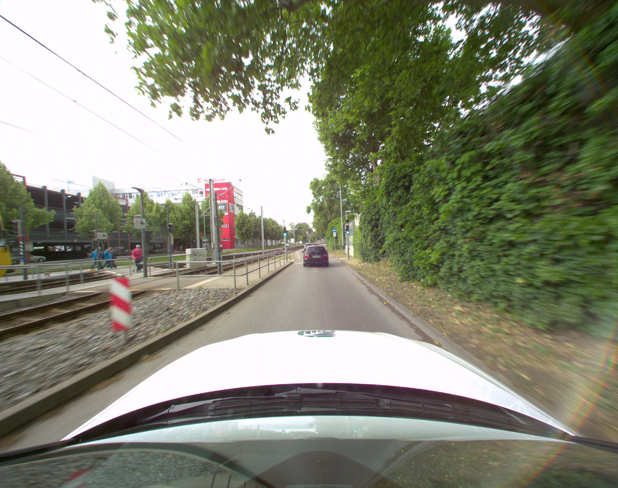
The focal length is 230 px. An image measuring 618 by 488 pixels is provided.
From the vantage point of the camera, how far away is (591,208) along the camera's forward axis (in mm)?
2532

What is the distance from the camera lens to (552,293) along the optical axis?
2.98m

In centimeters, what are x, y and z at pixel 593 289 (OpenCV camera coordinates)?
(315, 52, 260)

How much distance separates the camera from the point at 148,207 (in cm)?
4129

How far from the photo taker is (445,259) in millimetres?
4902

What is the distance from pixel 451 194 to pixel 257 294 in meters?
5.75

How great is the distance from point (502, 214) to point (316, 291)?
5.35 metres

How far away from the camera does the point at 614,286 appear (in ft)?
8.02

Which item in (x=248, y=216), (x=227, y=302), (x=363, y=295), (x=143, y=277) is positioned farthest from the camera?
(x=248, y=216)

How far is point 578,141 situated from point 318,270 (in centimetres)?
1160

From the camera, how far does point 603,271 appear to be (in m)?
2.45

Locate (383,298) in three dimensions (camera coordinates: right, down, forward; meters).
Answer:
(1.94, 1.51, 6.36)

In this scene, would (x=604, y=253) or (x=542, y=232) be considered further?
(x=542, y=232)

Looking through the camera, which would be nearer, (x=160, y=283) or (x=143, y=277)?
(x=160, y=283)

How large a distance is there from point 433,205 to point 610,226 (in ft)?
10.5

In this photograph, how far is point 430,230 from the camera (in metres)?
4.37

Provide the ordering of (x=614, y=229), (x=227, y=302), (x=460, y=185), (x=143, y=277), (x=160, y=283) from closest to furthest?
(x=614, y=229), (x=460, y=185), (x=227, y=302), (x=160, y=283), (x=143, y=277)

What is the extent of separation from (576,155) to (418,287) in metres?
4.44

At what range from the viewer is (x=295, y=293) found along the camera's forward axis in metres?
7.39

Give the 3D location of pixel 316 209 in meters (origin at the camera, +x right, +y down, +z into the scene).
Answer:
(0.70, -6.49, 46.22)

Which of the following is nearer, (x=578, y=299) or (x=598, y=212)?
(x=598, y=212)

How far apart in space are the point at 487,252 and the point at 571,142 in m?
1.66

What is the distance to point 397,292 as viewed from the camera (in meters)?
6.47
